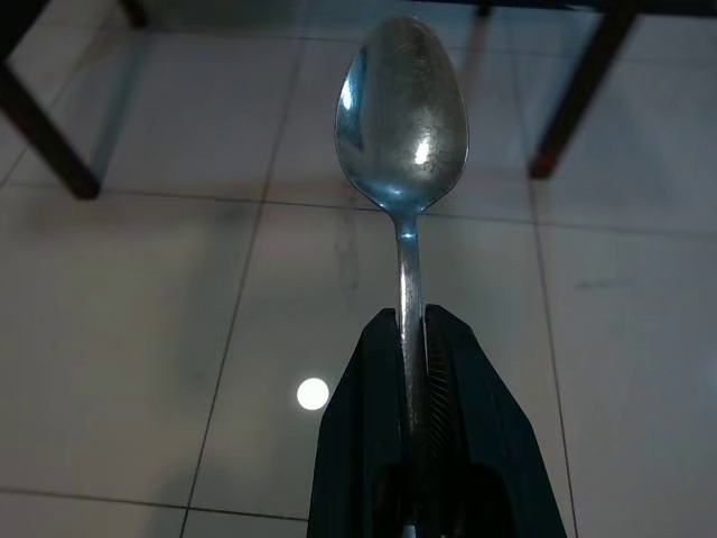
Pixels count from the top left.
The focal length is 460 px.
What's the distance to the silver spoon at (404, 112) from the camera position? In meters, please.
It's about 0.127 m away.
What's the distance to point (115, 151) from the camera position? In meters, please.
It's about 0.968 m away.
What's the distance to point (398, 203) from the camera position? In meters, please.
It's about 0.127 m away.
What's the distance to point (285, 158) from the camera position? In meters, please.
It's about 0.962 m away.
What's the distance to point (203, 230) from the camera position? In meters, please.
It's about 0.873 m away.
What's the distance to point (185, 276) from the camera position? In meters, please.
It's about 0.828 m away.
